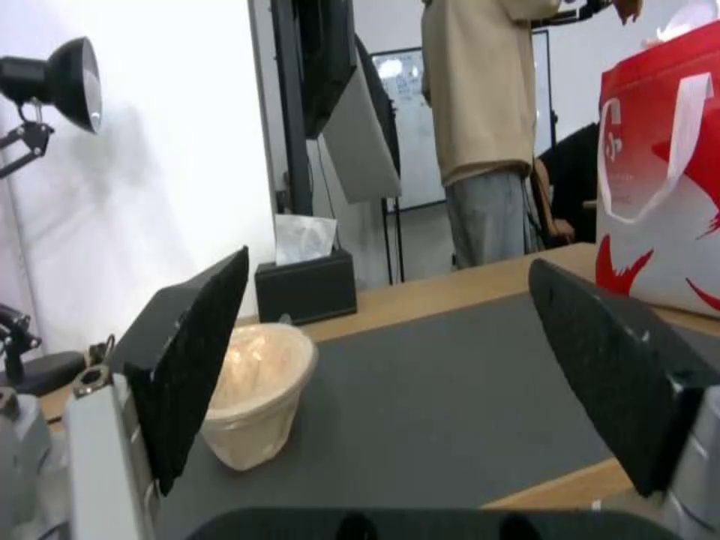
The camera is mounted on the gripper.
What's the camera depth reading for the takeout bag at (660,181)?
Answer:
Roughly 46.5 centimeters from the viewpoint.
Order the spot at (432,30) and the spot at (253,172) by distance to the camera: which is closest?
Answer:
Going with the spot at (253,172).
Now find how far the takeout bag at (660,181) is from the spot at (181,145).
Answer:
The distance is about 88.2 centimeters.
